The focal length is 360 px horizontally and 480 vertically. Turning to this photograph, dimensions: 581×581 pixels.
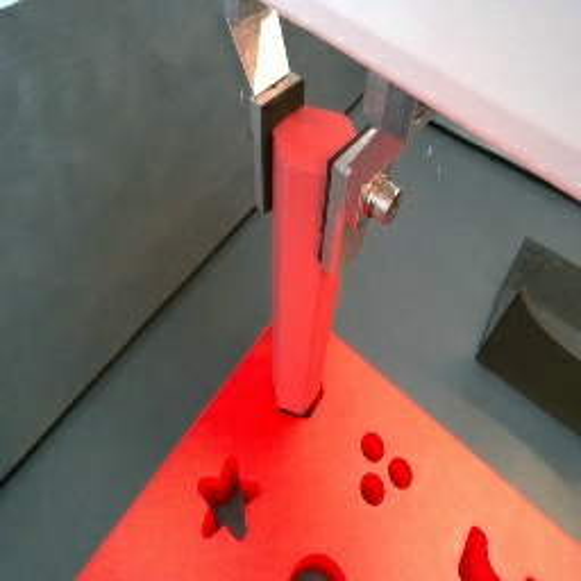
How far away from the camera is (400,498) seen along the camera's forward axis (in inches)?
8.44

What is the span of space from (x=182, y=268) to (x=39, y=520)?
0.182 meters

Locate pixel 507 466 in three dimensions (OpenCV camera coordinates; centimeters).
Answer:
(17.3, 10.1, 27.3)

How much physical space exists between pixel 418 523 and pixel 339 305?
0.166 meters

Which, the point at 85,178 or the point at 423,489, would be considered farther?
the point at 85,178

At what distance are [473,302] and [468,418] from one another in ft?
0.312

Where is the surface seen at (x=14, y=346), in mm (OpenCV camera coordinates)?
(-197, 29, 258)

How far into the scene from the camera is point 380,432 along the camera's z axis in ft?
0.766

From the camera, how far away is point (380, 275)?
1.183 feet

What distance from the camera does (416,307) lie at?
13.47 inches

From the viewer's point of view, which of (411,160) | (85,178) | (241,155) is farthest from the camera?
(411,160)

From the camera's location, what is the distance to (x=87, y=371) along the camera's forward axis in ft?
0.947

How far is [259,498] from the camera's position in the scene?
8.40 inches

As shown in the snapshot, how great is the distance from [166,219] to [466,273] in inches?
11.82

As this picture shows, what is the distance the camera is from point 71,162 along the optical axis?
280 mm

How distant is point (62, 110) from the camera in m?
0.276

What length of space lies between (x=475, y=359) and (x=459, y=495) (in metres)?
0.129

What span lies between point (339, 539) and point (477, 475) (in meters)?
0.094

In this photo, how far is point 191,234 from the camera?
346 mm

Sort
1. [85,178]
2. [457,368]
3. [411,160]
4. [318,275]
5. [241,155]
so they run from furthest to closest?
[411,160], [241,155], [457,368], [85,178], [318,275]

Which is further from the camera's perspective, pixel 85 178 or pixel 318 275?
pixel 85 178

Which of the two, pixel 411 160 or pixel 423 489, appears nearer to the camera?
pixel 423 489

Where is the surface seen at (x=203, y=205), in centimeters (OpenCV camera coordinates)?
(-8.0, -6.5, 35.2)
